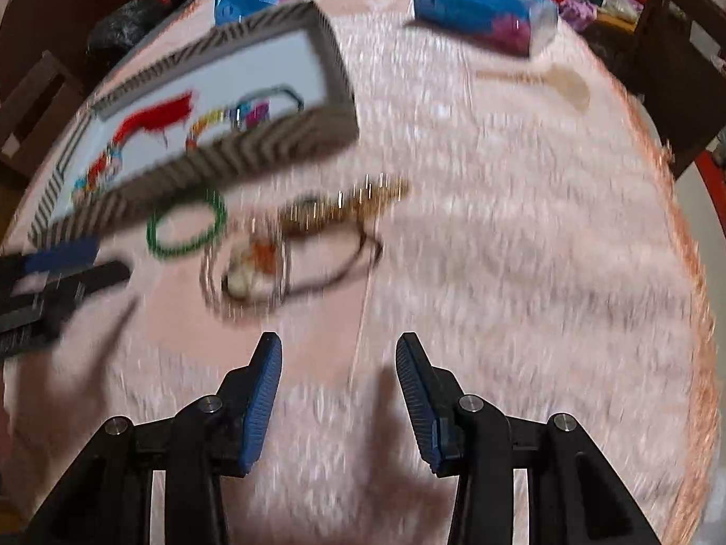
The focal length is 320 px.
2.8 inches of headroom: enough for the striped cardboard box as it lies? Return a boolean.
true

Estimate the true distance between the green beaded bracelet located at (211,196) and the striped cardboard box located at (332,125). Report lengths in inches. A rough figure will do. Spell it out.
four inches

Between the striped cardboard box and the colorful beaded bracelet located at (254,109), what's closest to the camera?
the striped cardboard box

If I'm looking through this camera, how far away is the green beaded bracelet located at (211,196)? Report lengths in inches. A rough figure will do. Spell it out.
eight inches

